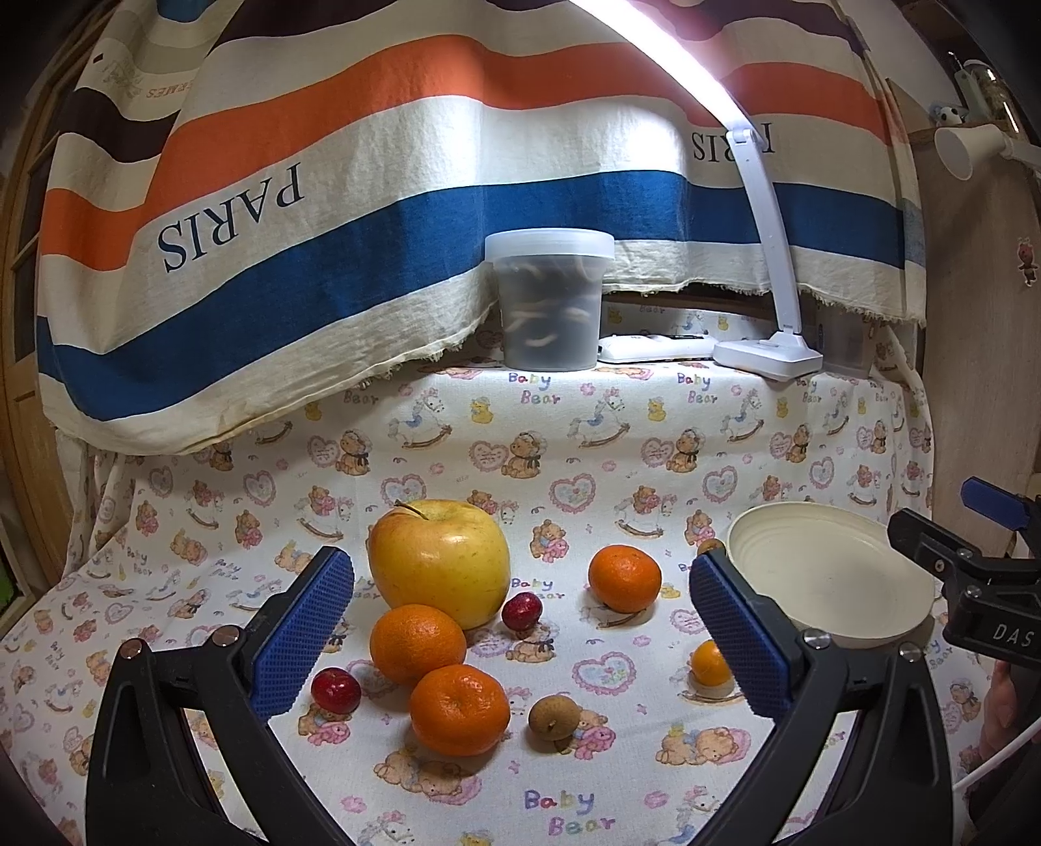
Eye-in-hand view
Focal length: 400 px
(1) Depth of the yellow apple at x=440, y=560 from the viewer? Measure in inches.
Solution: 8.2 in
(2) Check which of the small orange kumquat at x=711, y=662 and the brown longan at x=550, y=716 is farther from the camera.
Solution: the small orange kumquat
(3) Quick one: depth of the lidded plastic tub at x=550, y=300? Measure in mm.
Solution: 283 mm
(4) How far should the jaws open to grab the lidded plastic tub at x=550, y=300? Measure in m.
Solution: 0.081 m
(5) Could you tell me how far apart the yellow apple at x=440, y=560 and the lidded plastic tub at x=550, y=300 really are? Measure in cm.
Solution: 19.6 cm
